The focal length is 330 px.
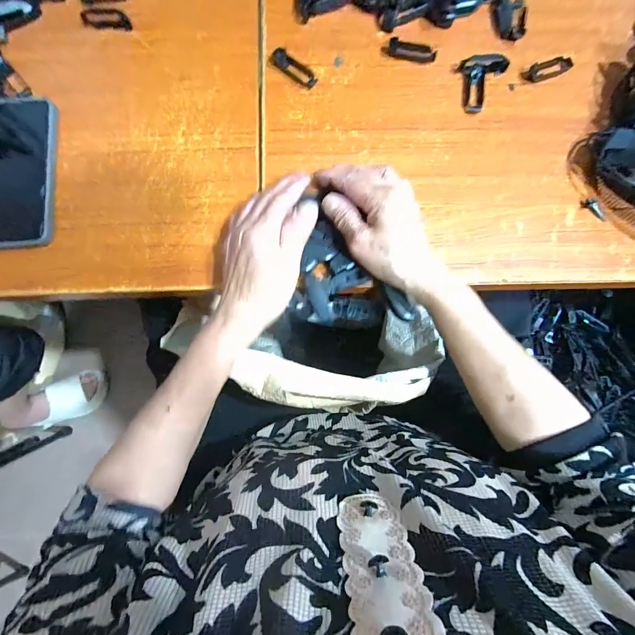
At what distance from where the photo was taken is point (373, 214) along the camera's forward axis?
28.9 centimetres

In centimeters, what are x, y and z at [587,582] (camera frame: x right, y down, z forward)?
(14.1, 13.8, 17.2)

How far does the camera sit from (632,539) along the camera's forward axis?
0.642 feet

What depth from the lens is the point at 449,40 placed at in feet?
1.28

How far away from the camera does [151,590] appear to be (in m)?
0.19

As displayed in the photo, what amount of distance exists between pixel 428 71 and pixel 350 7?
0.400 feet

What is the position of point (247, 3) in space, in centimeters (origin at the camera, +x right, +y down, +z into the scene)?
(-8.2, -37.2, 39.1)

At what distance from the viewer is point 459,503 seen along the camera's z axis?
0.21m

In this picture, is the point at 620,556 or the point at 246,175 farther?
the point at 246,175

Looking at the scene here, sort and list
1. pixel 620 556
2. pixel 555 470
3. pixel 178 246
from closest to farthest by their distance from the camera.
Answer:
pixel 620 556, pixel 555 470, pixel 178 246

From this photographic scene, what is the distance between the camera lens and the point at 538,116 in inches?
14.90

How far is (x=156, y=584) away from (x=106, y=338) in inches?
33.46

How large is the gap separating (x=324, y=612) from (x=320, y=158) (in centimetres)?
37.6

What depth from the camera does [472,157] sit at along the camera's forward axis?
361 mm

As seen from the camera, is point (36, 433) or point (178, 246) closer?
point (178, 246)

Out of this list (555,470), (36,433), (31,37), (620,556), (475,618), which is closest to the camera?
(475,618)

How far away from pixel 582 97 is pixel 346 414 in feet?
1.51

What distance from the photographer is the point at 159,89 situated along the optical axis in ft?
1.23

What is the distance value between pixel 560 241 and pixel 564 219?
0.085 feet

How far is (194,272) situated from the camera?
34.0 centimetres

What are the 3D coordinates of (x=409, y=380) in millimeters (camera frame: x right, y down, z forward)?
(101, 69, 361)

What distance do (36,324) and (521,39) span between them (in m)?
0.99

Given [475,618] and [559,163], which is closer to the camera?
[475,618]
